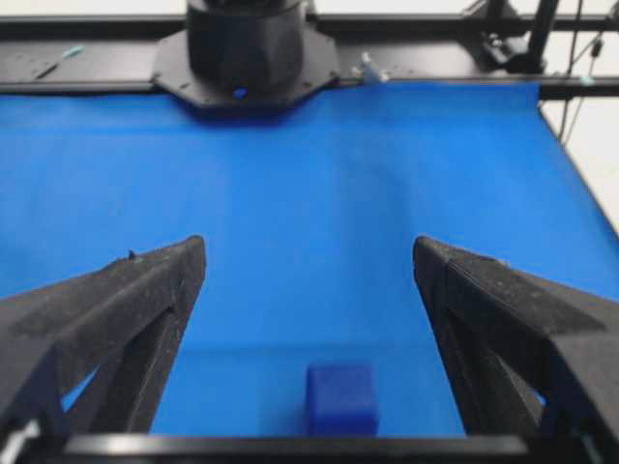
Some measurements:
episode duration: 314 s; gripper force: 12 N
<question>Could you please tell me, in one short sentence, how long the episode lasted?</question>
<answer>The episode lasted 314 seconds.</answer>
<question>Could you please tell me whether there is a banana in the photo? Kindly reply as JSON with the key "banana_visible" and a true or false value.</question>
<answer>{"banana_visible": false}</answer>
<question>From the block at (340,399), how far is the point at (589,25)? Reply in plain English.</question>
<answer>Somewhere around 67 cm.</answer>
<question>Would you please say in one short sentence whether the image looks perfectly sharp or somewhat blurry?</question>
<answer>The image looks somewhat blurry.</answer>
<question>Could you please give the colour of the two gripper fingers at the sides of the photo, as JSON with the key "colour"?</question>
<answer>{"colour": "black"}</answer>
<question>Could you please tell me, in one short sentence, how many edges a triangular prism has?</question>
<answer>A triangular prism has nine edges.</answer>
